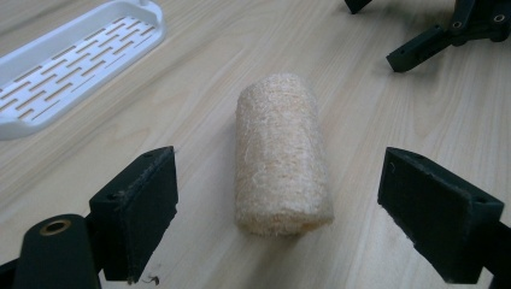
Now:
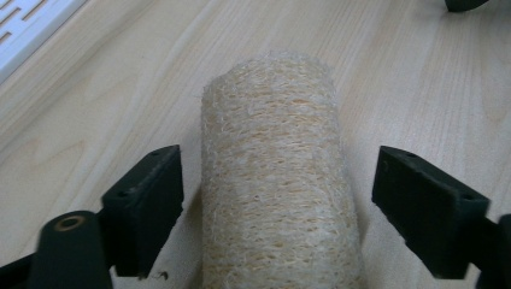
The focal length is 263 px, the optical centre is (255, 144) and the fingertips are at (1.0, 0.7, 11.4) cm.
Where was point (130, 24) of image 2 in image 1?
[185, 62]
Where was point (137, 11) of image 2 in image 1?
[190, 55]
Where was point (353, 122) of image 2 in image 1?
[330, 130]
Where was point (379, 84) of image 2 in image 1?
[347, 109]
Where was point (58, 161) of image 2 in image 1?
[131, 139]
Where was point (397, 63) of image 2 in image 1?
[360, 98]
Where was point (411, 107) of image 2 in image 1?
[368, 124]
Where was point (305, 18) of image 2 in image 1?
[300, 68]
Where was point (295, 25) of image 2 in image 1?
[293, 73]
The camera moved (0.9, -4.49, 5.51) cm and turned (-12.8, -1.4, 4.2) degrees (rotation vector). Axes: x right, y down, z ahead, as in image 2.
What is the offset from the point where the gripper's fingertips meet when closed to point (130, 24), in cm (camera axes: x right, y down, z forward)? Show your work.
Same point in image 1: (185, 62)
Lens distortion: small
With the camera's turn undone = (185, 62) rotated by (12.8, 1.4, -4.2) degrees = (177, -2)
Parallax in x = 177 - 130 = 47 px
Pixels from centre = 177 - 255 = -78 px
Depth = (focal length × move right - pixels from centre × move ahead) / parallax = (263 × 0.9 - (-78) × 5.51) / 47 = (236.7 - (-429.78)) / 47 = 666.48 / 47 = 14.2 cm
Right of the camera = (x - centre x) × depth / focal length = (130 - 255) × 14.2 / 263 = -6.7 cm
Down from the camera = (y - centre y) × depth / focal length = (24 - 144) × 14.2 / 263 = -6.5 cm
Offset = (right, down, depth) - fingertips = (-6.7, -6.5, 14.2) - (1.0, 0.7, 11.4) = (-7.7, -7.2, 2.8) cm
Between the fingers? no
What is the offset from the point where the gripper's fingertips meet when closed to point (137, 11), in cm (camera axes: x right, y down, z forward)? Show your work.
Same point in image 1: (190, 55)
Lens distortion: small
With the camera's turn undone = (190, 55) rotated by (12.8, 1.4, -4.2) degrees = (181, -11)
Parallax in x = 181 - 137 = 44 px
Pixels from centre = 181 - 255 = -74 px
Depth = (focal length × move right - pixels from centre × move ahead) / parallax = (263 × 0.9 - (-74) × 5.51) / 44 = (236.7 - (-407.74)) / 44 = 644.44 / 44 = 14.6 cm
Right of the camera ≈ -6.7 cm
Down from the camera ≈ -7.5 cm
Offset = (right, down, depth) - fingertips = (-6.7, -7.5, 14.6) - (1.0, 0.7, 11.4) = (-7.7, -8.2, 3.2) cm
Between the fingers? no
